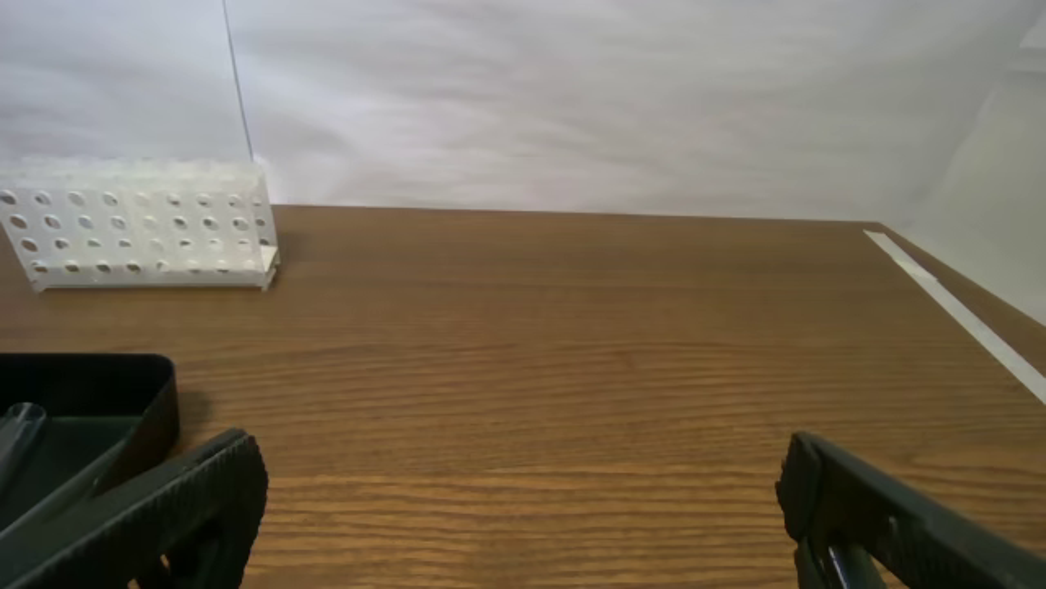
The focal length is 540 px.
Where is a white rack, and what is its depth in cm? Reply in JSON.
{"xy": [115, 221], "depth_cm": 40.7}
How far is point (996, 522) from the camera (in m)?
0.31
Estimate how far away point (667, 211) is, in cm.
66.6
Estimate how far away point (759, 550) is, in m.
0.28
